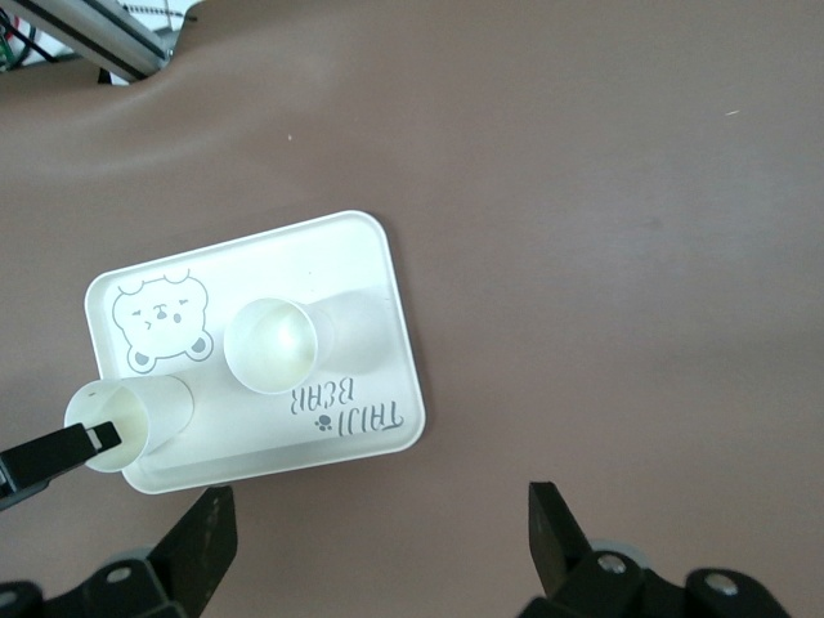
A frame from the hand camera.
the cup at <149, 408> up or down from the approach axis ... down
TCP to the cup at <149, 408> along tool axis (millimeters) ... 253
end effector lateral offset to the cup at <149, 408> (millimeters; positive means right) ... -211
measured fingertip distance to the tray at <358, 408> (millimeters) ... 301
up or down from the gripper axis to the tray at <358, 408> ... down
